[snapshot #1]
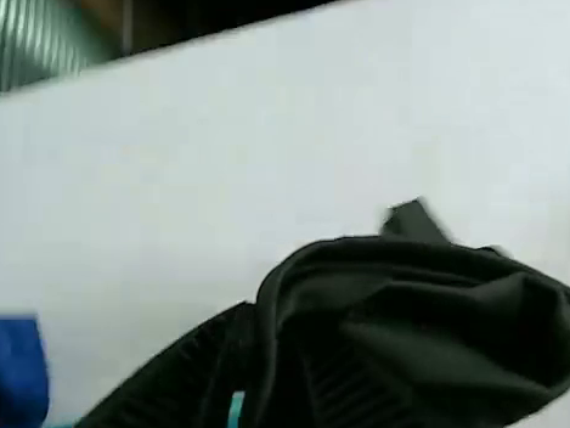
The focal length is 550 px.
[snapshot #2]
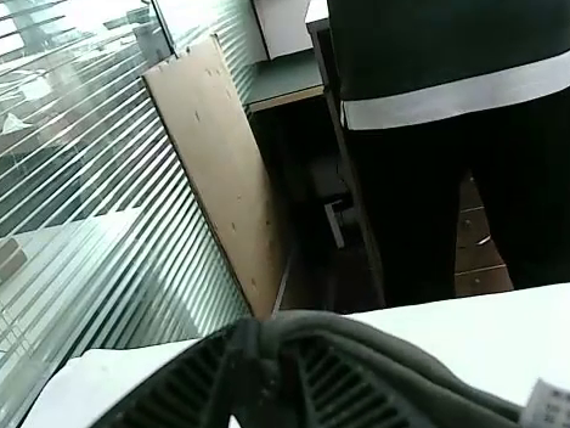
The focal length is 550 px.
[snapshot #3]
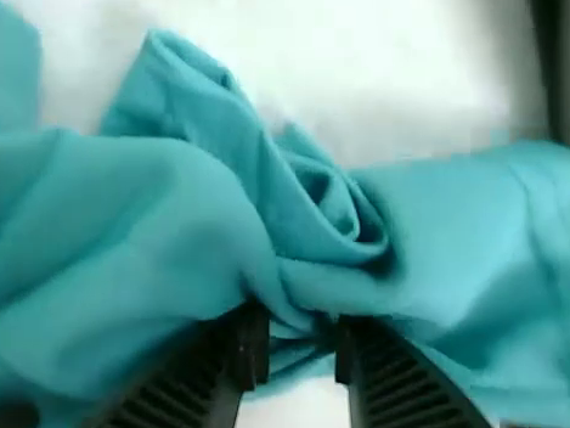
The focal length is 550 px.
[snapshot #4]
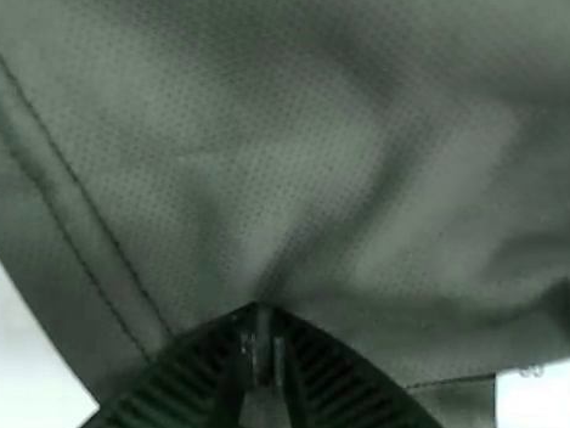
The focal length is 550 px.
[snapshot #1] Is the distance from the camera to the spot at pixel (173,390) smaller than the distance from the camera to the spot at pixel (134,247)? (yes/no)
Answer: Yes.
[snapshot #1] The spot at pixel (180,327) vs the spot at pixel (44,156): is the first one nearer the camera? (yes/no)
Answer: Yes.
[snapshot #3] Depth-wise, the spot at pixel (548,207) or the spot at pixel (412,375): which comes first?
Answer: The spot at pixel (412,375).
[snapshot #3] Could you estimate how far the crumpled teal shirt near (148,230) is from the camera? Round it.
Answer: About 4 in.
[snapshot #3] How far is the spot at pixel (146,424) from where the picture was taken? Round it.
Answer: About 4 in.
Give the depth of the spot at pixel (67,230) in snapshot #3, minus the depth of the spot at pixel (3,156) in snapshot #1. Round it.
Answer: -18 in.
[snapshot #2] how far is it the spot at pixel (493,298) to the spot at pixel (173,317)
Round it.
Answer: About 30 in.
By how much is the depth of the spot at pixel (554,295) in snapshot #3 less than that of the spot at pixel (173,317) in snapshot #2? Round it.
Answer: 41 in.
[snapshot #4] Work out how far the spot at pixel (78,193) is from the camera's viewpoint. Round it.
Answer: About 4 in.
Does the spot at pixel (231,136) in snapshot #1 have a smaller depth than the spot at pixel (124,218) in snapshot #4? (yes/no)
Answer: No.
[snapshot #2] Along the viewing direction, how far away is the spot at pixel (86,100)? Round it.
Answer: About 43 in.
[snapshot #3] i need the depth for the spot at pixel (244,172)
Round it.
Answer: About 5 in.
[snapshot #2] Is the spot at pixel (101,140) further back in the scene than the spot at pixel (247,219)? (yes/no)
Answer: No.
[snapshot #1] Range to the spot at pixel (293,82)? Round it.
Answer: About 21 in.
